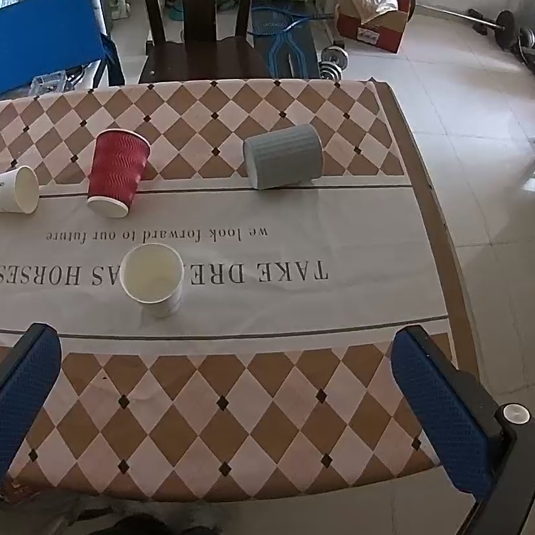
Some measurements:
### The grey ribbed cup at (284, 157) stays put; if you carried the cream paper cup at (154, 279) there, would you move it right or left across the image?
right

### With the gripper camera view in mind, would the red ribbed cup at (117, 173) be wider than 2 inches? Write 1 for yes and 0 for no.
1

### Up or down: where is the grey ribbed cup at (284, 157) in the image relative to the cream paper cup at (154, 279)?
up

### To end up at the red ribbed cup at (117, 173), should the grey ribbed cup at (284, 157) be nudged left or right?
left

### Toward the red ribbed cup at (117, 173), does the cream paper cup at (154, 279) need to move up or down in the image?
up

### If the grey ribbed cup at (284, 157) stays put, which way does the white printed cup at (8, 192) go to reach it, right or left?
right

